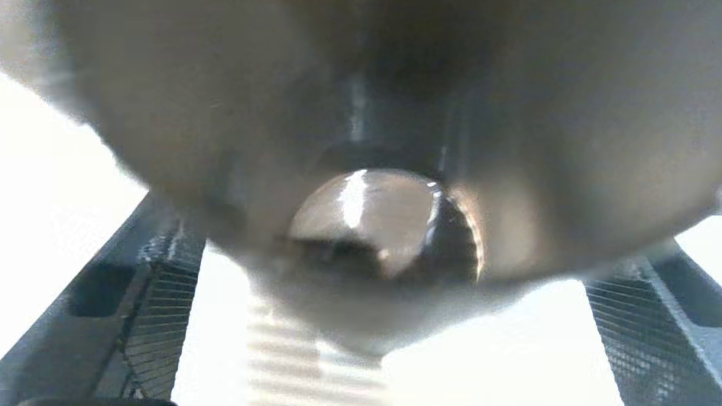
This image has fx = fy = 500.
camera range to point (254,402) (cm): 14
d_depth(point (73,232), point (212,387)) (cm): 3
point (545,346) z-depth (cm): 15
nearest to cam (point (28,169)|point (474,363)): point (474,363)
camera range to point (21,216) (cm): 16
